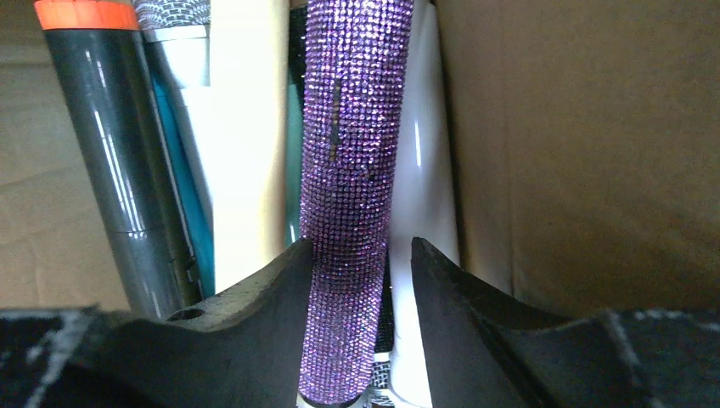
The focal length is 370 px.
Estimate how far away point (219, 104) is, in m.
0.159
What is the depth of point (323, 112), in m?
0.135
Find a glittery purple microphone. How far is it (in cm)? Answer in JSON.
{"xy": [358, 29], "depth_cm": 12.6}
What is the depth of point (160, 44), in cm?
16.0
